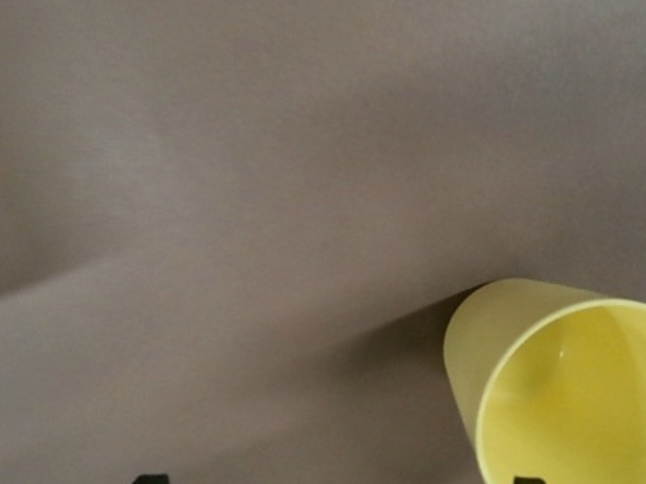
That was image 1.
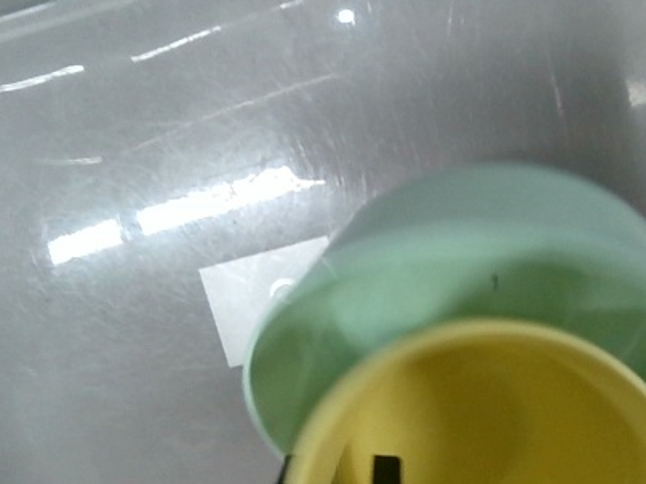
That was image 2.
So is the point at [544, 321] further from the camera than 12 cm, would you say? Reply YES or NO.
YES

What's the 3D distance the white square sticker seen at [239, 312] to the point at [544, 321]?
They're about 10.4 cm apart.

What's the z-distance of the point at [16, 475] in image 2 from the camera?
Somewhere near 23.2 cm.

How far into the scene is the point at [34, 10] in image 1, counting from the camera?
It's about 23.4 cm away.

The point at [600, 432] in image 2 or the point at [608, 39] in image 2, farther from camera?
I'd go with the point at [608, 39] in image 2.

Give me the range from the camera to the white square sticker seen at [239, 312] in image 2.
It's about 21.4 cm away.

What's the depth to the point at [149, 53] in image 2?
20.4 cm from the camera.

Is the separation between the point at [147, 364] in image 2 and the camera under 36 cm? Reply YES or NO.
YES

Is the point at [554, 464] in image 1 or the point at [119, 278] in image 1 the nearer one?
The point at [554, 464] in image 1, I think.

